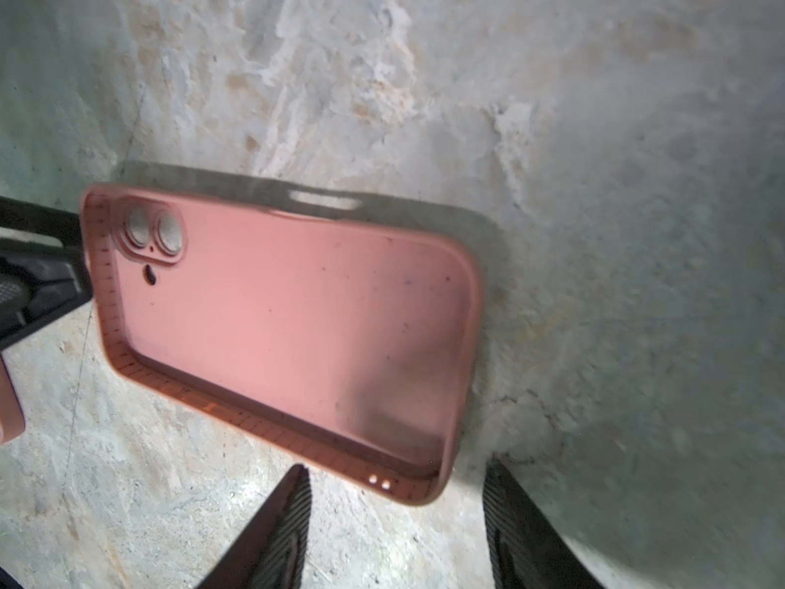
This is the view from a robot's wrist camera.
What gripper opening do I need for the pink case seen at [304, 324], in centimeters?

7.5 cm

